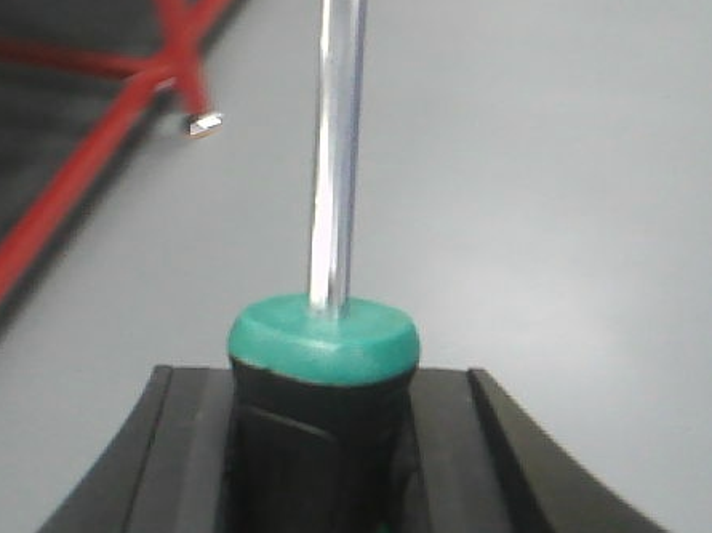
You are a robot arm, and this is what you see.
Query: Checking: how far is the spot at (87, 413) from my camera right now? Roughly is fine. Say it as you would aloud.
Result: one hundred thirty-two centimetres
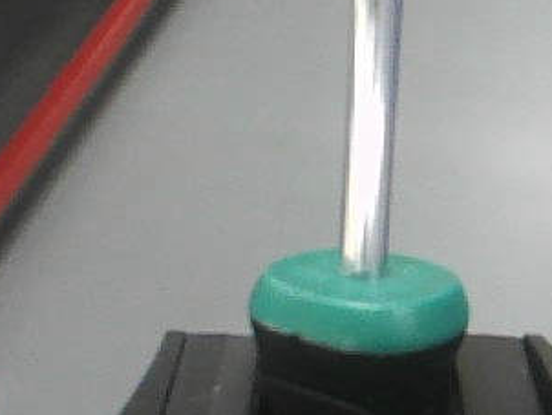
Query: Checking: how far is the spot at (64, 368) from my camera right now? Roughly is fine. Say it as you would aloud.
Result: one hundred forty-one centimetres
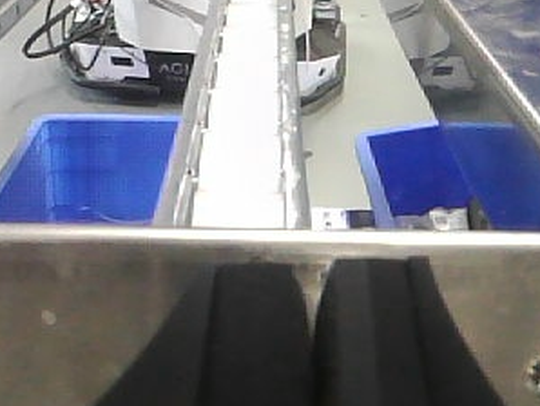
Query: Checking: how far is the spot at (374, 236) from my camera right now? Roughly is fine. Say it as you would aloud.
Result: fourteen centimetres
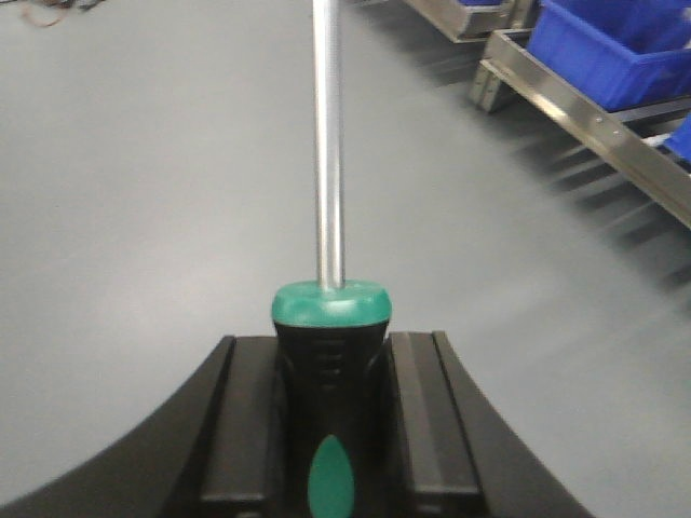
Query: Checking: how far is the spot at (598, 288) from my camera right now? Roughly is fine. Say it as you would aloud.
Result: one hundred forty-six centimetres
